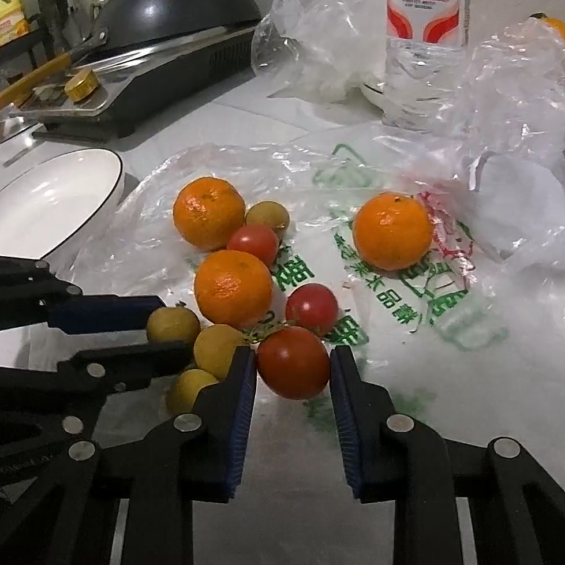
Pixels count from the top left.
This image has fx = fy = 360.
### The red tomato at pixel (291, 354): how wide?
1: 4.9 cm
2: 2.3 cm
2

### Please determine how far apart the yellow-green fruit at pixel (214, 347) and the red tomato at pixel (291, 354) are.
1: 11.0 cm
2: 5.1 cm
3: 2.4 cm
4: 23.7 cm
2

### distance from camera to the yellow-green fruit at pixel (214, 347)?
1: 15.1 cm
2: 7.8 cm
1

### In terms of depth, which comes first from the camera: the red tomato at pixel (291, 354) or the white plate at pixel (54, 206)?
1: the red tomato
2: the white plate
1

